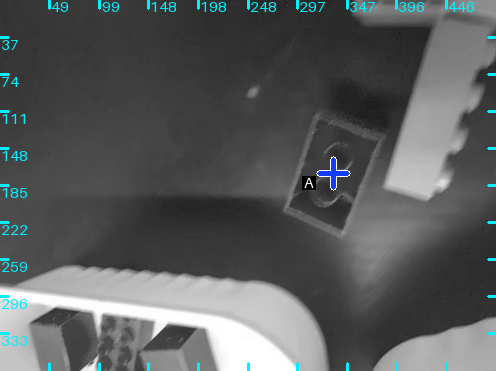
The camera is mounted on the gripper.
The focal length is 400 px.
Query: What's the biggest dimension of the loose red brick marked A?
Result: around 49 millimeters
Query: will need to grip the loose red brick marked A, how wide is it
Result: around 32 millimeters
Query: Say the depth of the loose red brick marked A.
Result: around 188 millimeters
